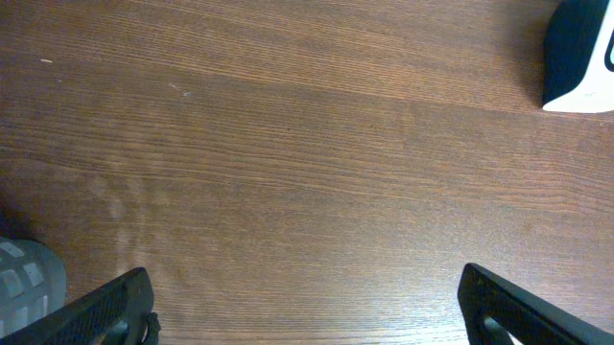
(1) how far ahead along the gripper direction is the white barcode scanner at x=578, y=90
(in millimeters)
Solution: 232
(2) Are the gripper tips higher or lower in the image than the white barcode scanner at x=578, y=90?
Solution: lower
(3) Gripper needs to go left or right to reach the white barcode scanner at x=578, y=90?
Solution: right
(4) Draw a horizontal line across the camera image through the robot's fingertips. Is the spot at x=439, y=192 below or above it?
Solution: above
